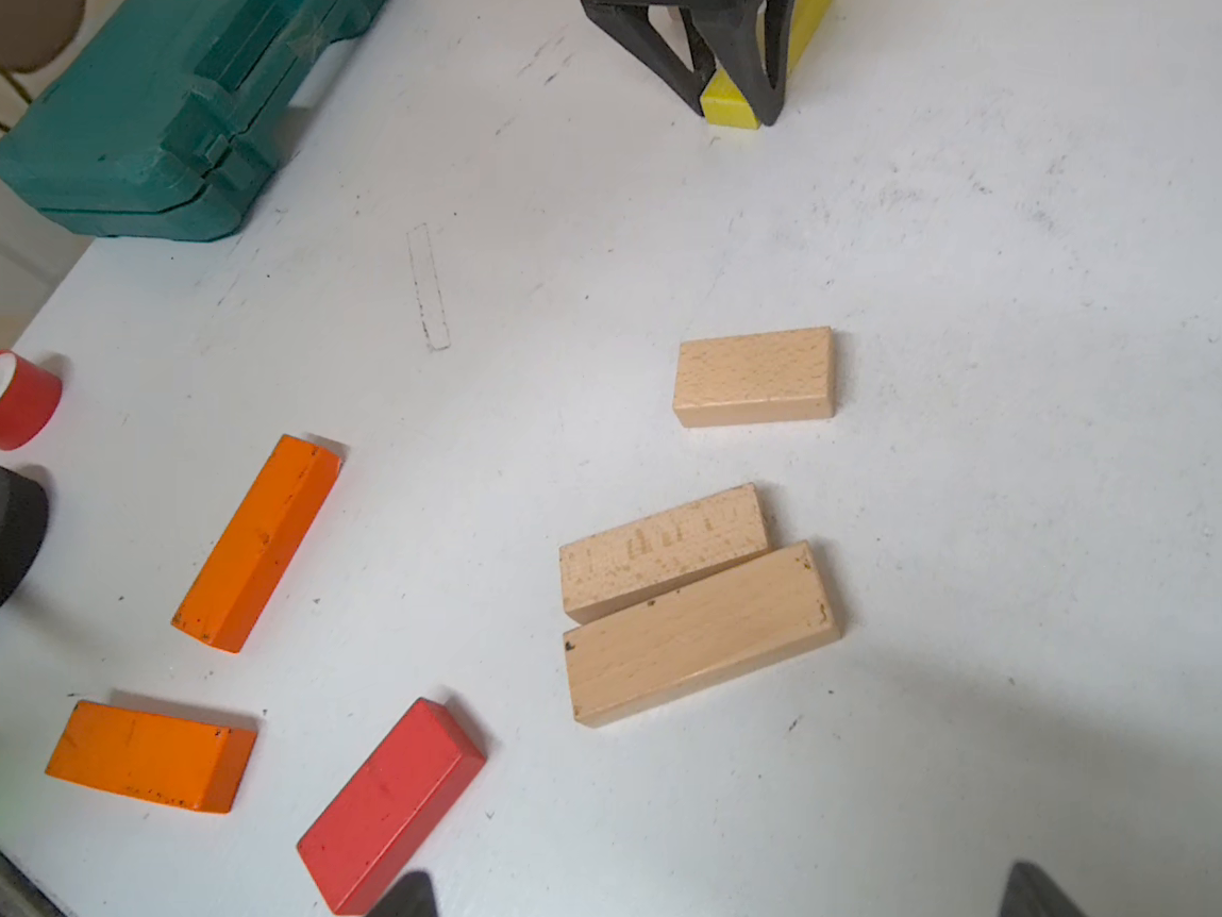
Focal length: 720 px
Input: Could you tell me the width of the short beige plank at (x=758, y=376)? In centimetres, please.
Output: 3.3 cm
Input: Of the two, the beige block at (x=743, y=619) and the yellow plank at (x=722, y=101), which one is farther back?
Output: The yellow plank
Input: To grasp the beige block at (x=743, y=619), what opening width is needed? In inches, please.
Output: 1.2 in
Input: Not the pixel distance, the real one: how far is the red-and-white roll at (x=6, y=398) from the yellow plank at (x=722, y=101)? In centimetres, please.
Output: 44.0 cm
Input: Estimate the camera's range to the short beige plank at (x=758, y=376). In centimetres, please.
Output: 27.1 cm
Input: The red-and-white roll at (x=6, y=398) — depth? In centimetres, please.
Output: 41.8 cm
